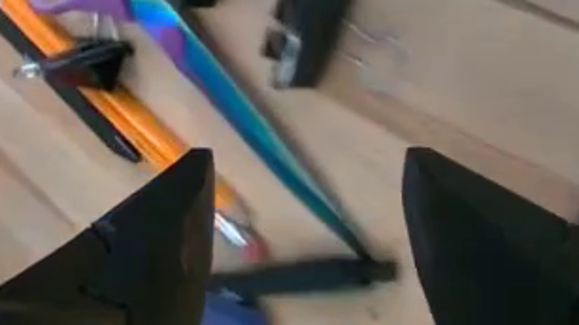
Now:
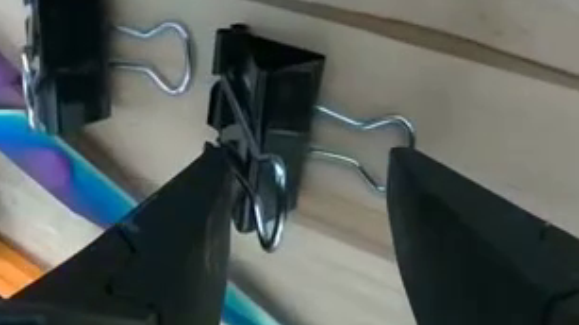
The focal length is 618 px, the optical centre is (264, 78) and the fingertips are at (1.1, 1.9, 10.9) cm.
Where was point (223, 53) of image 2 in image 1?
out of view
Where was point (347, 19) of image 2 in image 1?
out of view
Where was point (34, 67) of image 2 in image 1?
out of view
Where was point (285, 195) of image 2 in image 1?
[313, 77]
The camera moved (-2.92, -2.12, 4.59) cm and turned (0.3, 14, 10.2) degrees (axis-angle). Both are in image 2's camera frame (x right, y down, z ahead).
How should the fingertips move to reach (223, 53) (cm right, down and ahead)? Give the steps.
Same point in image 1: out of view, so can't triangulate
Depth ≈ 11.3 cm
Right of the camera = (x − centre x) × depth / focal length = (223 − 264) × 11.3 / 618 = -0.7 cm
Down from the camera = (y − centre y) × depth / focal length = (53 − 78) × 11.3 / 618 = -0.5 cm
Offset = (right, down, depth) − fingertips = (-0.7, -0.5, 11.3) − (1.1, 1.9, 10.9) = (-1.8, -2.4, 0.4) cm
Would the fingertips close on that exact spot? no
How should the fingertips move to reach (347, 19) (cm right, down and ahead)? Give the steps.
Same point in image 1: out of view, so can't triangulate
Depth ≈ 10.5 cm
Right of the camera = (x − centre x) × depth / focal length = (347 − 264) × 10.5 / 618 = 1.4 cm
Down from the camera = (y − centre y) × depth / focal length = (19 − 78) × 10.5 / 618 = -1.0 cm
Offset = (right, down, depth) − fingertips = (1.4, -1.0, 10.5) − (1.1, 1.9, 10.9) = (0.3, -2.9, -0.4) cm
Would the fingertips close on that exact spot? no
